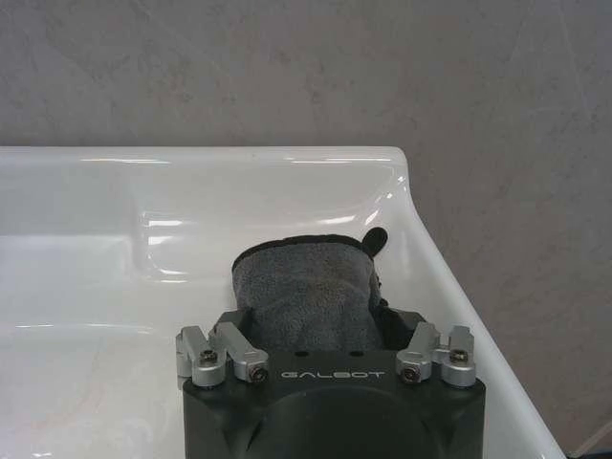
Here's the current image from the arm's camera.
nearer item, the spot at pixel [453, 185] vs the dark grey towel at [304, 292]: The dark grey towel at [304, 292]
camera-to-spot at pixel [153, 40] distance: 10.3 inches
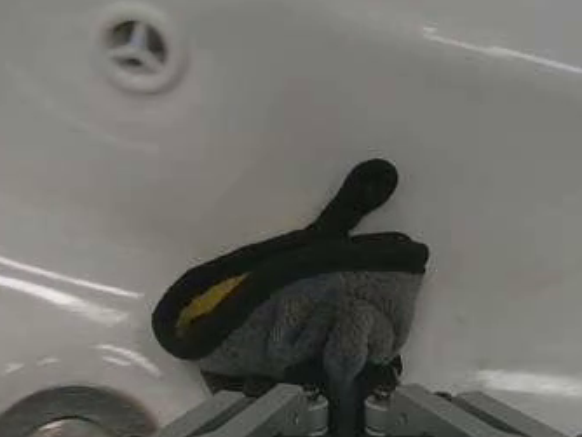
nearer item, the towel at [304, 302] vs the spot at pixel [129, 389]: The towel at [304, 302]
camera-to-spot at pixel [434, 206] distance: 8.9 inches
